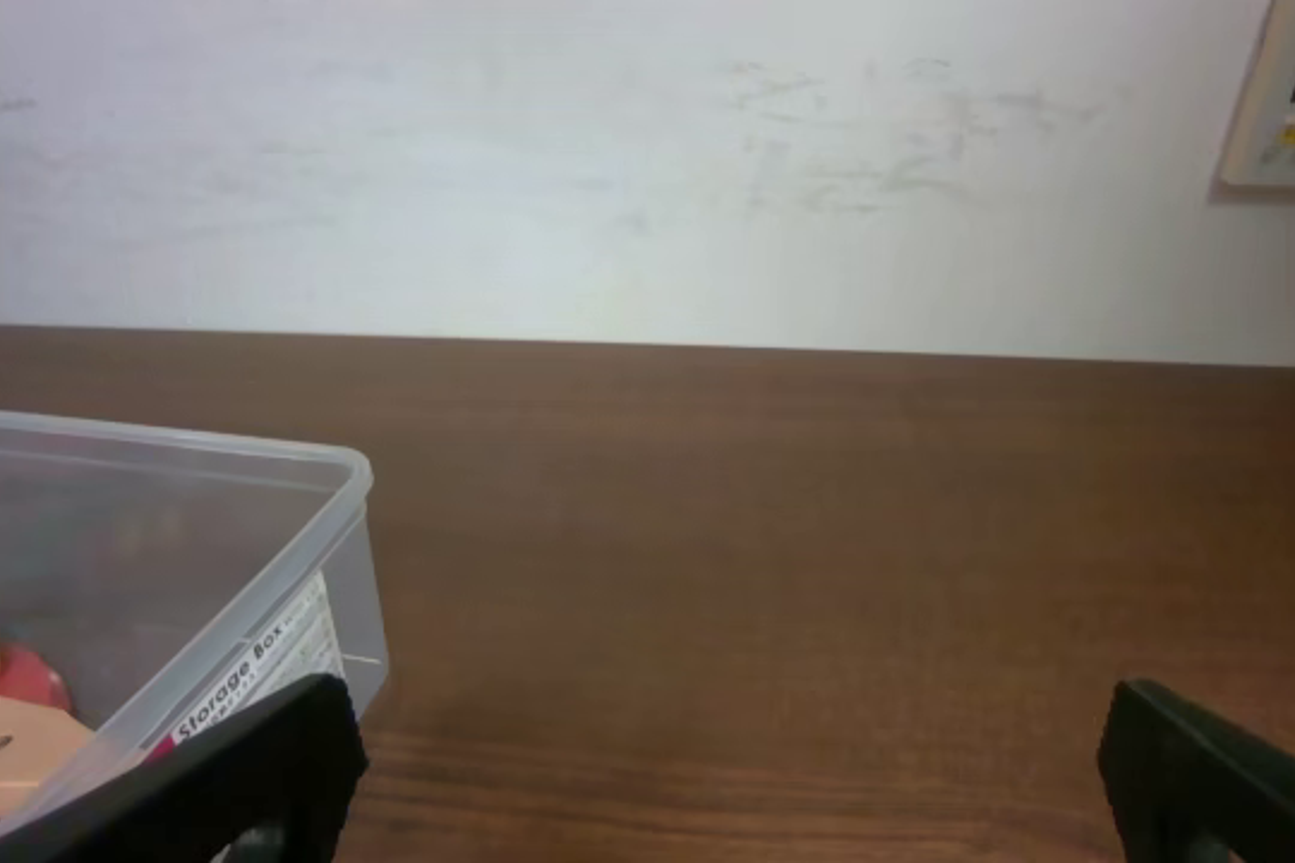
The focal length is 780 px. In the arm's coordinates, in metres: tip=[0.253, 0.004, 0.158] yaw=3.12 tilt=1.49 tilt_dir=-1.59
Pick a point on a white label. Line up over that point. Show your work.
White label: pixel (293, 648)
Going straight down, the gripper lands: below the image
Error right in the image ≈ -0.132 m
Error up in the image ≈ 0.111 m
Image right, in the arm's axes = (cos(yaw), sin(yaw)) = (cos(3.12), sin(3.12)) = (-1.000, 0.022)
Image up, in the arm's axes = (-sin(yaw), cos(yaw)) = (-0.022, -1.000)
Move = error right * image right + error up * image up = -0.132 * (-1.000, 0.022) + 0.111 * (-0.022, -1.000) = (0.130, -0.114) m
Goal = tip + move = (0.253, 0.004) + (0.130, -0.114) = (0.383, -0.110) m
Length of the move = sqrt(0.130^2 + (-0.114)^2) = 0.173 m
Lined up before moving (within 0.02 m)? 0.173 >= 0.02, so no
